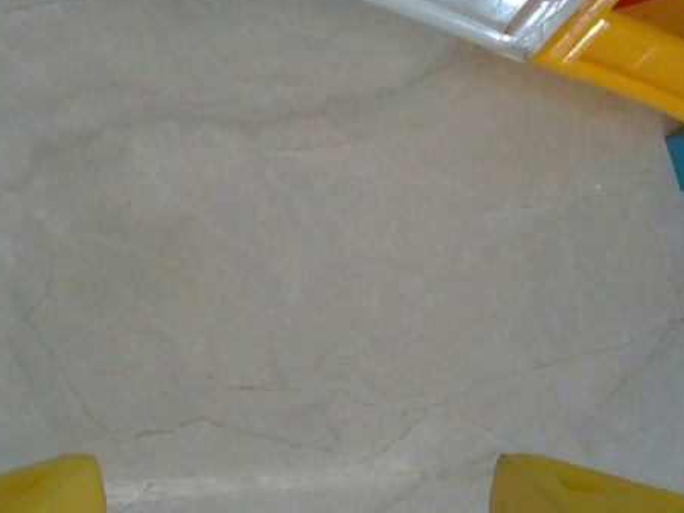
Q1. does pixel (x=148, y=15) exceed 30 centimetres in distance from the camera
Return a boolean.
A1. false

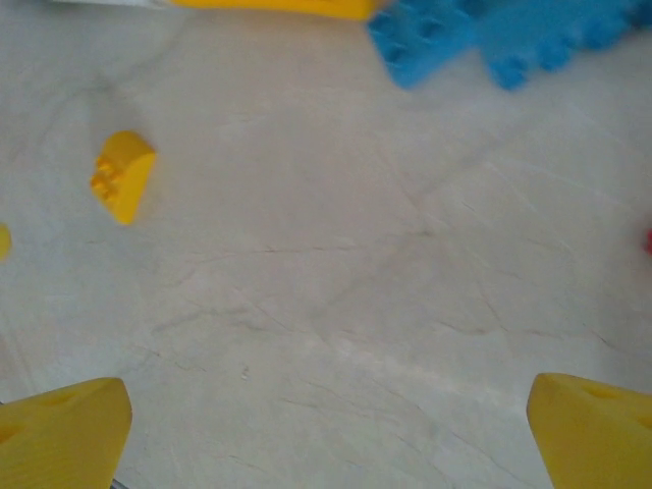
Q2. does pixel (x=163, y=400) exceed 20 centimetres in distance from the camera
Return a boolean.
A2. true

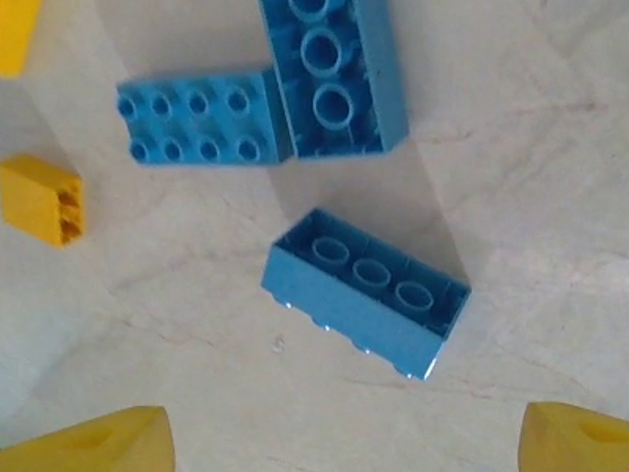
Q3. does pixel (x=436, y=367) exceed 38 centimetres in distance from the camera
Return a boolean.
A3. false

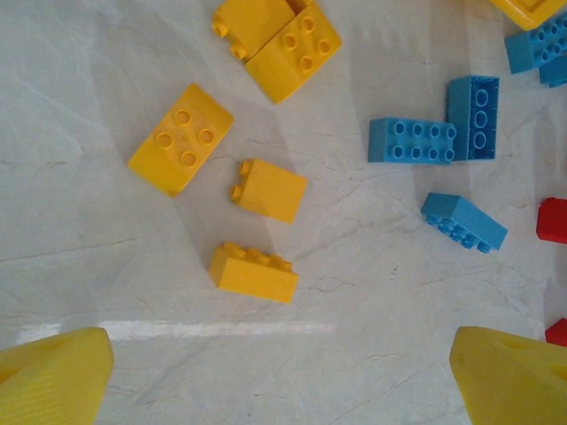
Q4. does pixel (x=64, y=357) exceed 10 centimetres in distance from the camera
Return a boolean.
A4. false

